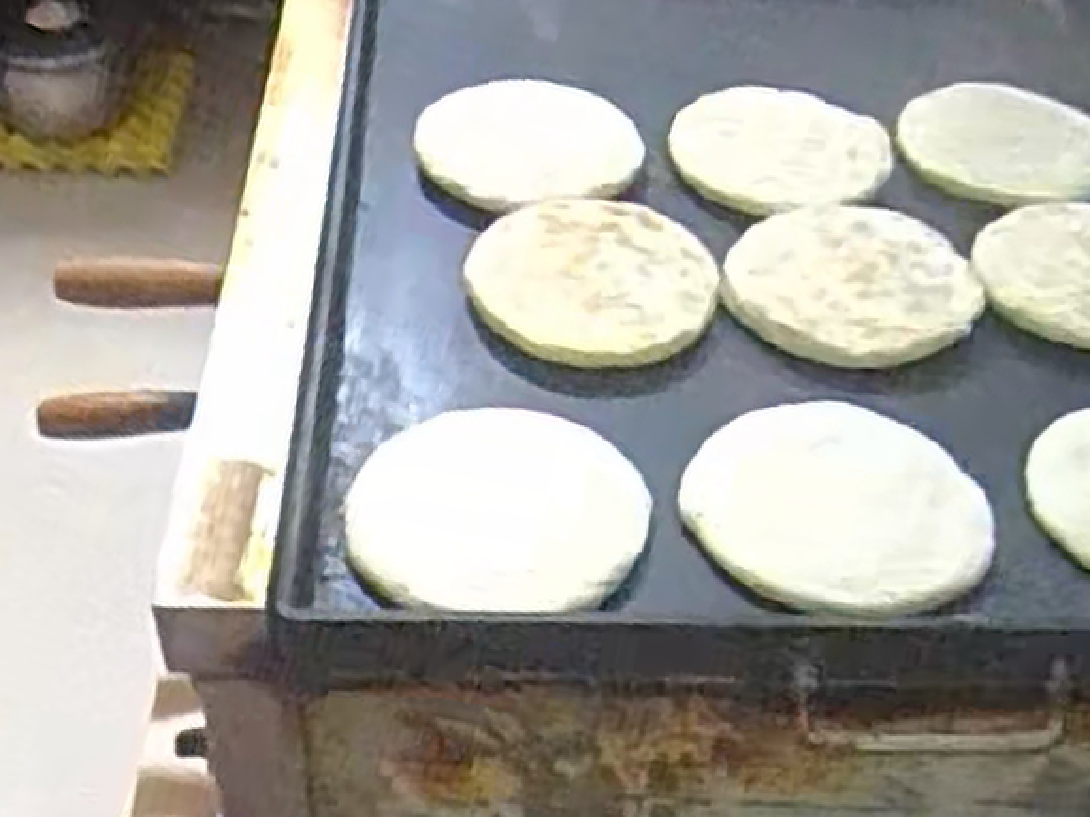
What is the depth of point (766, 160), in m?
0.837
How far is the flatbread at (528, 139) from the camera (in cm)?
82.6
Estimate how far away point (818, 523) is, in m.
0.631
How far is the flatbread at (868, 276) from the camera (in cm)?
75.1
